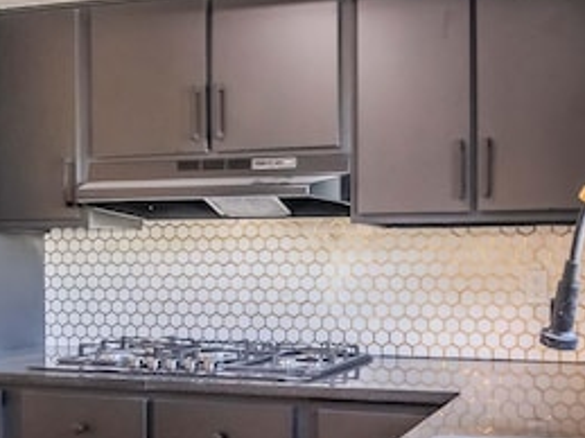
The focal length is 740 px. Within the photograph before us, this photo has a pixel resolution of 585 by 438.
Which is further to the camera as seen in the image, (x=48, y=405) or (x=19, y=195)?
(x=19, y=195)

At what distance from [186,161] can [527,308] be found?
129 centimetres

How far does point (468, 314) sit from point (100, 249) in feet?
4.95

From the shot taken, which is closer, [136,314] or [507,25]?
[507,25]

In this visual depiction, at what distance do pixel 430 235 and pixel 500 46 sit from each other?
2.28 feet

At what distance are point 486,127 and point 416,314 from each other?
2.36ft

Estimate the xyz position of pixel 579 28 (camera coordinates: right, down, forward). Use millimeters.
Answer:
(873, -577, 2208)

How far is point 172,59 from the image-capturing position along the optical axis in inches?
108

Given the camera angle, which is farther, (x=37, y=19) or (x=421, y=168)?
(x=37, y=19)

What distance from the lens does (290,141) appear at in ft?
8.34

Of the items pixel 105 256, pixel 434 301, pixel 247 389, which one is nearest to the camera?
pixel 247 389

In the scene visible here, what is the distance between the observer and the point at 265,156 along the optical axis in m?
2.54

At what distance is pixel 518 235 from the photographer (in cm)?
249

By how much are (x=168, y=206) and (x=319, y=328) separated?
0.73 metres

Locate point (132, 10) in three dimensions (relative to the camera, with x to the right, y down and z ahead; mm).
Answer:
(-553, -732, 2805)

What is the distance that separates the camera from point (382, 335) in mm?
2645

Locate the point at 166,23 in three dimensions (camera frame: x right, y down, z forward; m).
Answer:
(-0.43, -0.68, 2.75)

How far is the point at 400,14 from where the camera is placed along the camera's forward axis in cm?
243

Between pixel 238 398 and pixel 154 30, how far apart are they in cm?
136

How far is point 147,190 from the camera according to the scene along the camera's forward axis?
8.46 ft

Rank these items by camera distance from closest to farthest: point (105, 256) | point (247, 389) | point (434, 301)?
1. point (247, 389)
2. point (434, 301)
3. point (105, 256)

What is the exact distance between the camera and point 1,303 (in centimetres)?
301

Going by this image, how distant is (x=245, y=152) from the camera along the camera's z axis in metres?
2.60
